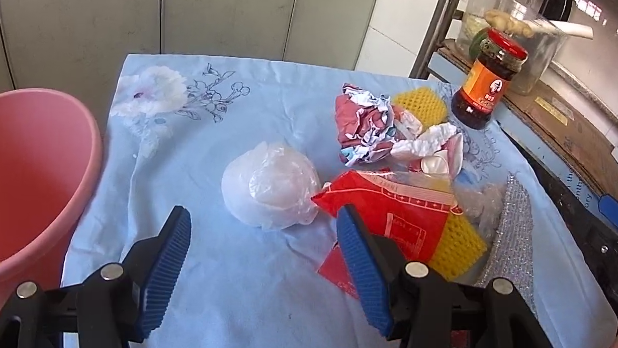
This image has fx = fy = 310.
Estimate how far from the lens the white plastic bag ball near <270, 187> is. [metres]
It's roughly 0.182 m from the lens.

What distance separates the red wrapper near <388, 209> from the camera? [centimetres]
I'd say 16.7 cm.

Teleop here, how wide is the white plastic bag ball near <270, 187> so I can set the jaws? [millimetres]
It's about 63 mm across.

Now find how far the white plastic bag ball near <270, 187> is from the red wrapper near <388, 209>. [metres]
Looks like 0.072 m.

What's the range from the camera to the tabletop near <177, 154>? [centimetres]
Close to 25.0 cm.

